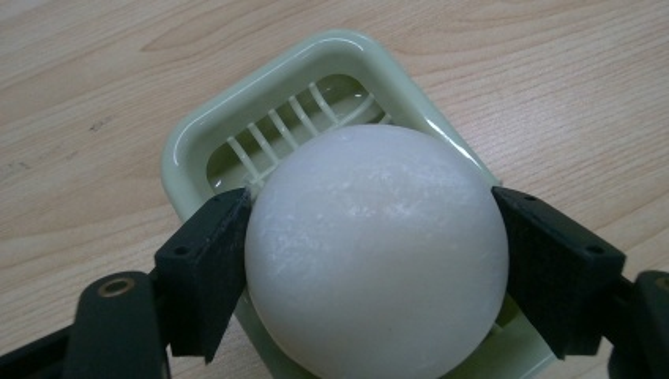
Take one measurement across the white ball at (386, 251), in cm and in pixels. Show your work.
True size ≈ 5.9 cm
Endpoints: (246, 251), (505, 251)
Size in pixels = 505 - 246 = 259 px
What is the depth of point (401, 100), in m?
0.11
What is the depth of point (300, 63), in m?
0.12
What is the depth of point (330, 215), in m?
0.07
